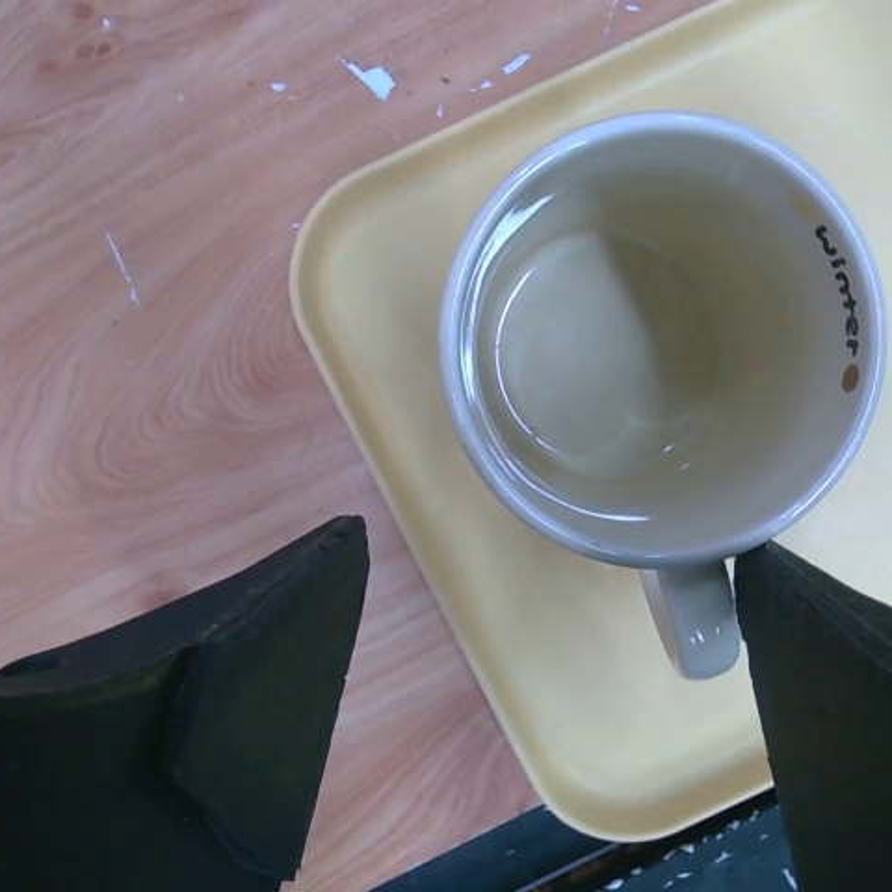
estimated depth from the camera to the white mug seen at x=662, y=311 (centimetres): 20.5
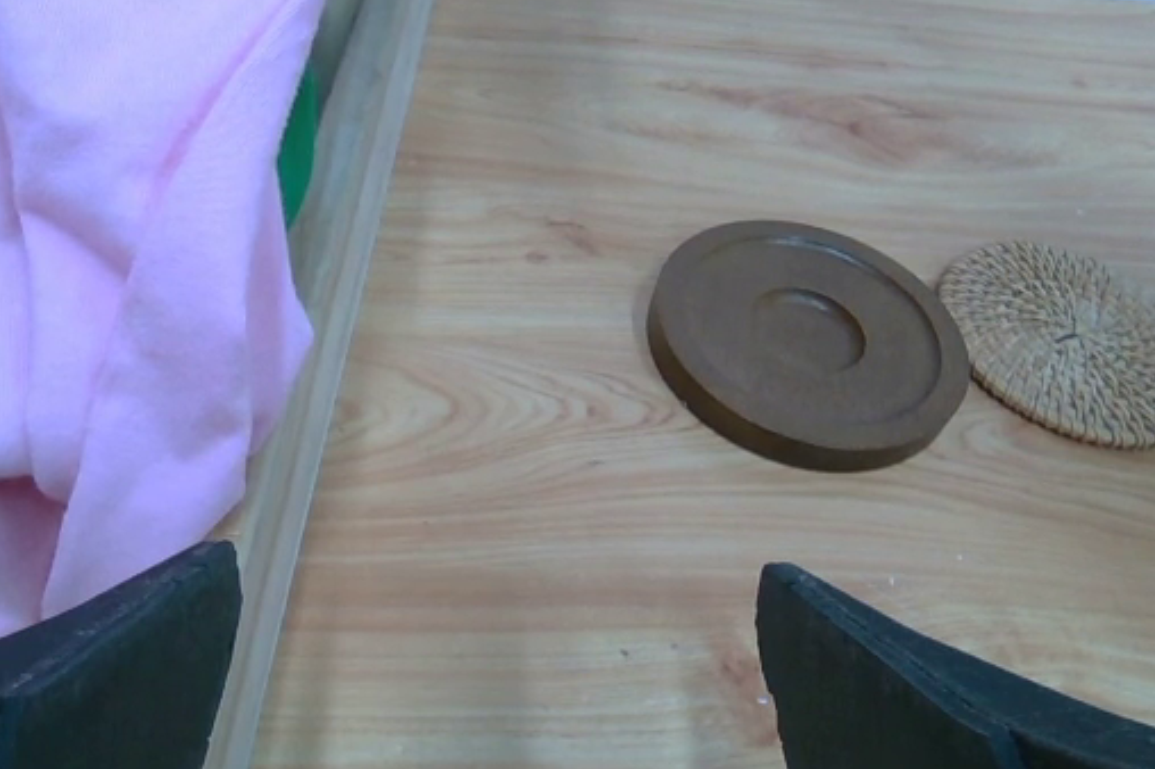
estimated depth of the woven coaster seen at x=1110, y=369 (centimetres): 31.3
